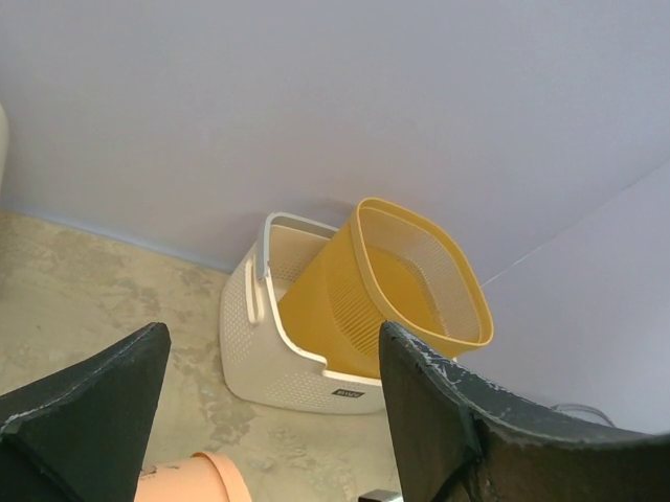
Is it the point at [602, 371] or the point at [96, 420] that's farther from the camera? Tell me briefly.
The point at [602, 371] is farther.
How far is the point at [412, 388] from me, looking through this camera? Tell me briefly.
Around 0.108 m.
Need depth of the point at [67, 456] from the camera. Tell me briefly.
0.075 m or so.
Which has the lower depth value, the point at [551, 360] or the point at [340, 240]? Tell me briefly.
The nearer one is the point at [340, 240].
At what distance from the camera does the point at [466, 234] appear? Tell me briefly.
The camera is 0.936 m from the point at [466, 234].
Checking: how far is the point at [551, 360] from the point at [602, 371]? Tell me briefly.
0.095 m
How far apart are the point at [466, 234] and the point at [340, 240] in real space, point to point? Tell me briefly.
0.369 m or so.
